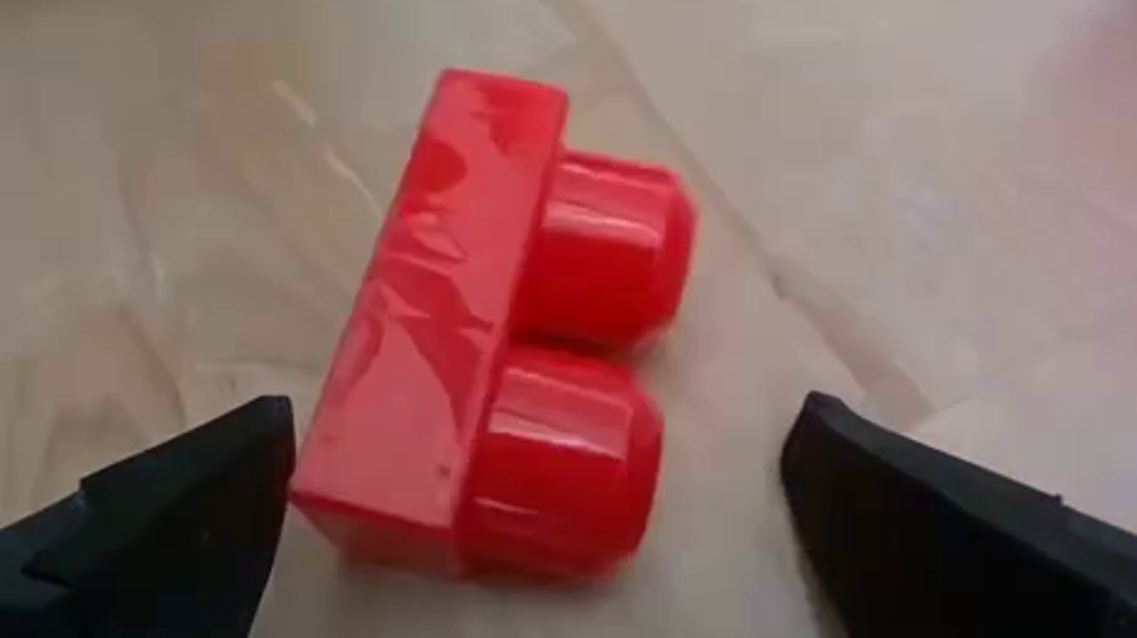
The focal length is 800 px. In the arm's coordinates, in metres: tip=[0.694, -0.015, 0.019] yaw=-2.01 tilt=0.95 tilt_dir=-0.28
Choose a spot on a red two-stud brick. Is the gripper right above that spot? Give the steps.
Red two-stud brick: at (495, 358)
Going straight down, the gripper lands at: (550, 423)
Gap right in the image ≈ -0.004 m
Gap up in the image ≈ 0.002 m
Image right, in the arm's axes = (cos(yaw), sin(yaw)) = (cos(-2.01), sin(-2.01)) = (-0.425, -0.905)
Image up, in the arm's axes = (-sin(yaw), cos(yaw)) = (0.905, -0.425)
Move = gap right · image right + gap up · image up = -0.004 · (-0.425, -0.905) + 0.002 · (0.905, -0.425) = (0.004, 0.003) m
Goal = tip + move = (0.694, -0.015) + (0.004, 0.003) = (0.698, -0.012) m
Length of the move = √(0.004² + 0.003²) = 0.005 m
Lined up (within 0.02 m)? 0.005 < 0.02, so yes
